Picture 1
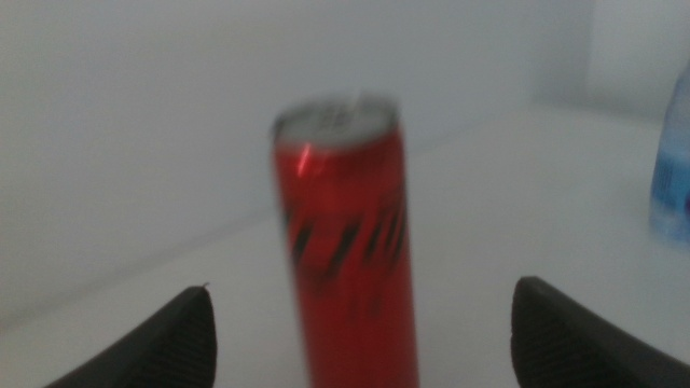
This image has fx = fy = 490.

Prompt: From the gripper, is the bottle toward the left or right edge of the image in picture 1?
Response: right

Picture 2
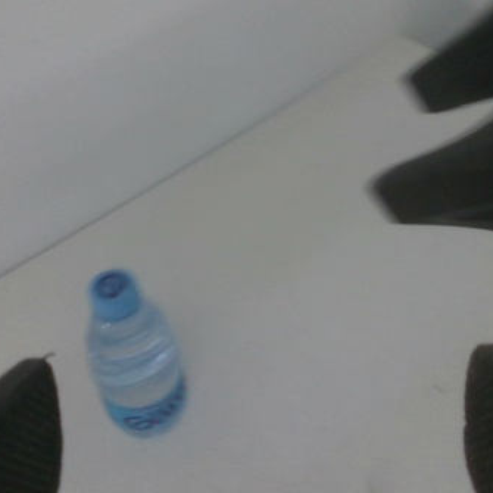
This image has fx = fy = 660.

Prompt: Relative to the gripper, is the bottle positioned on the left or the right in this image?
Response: left

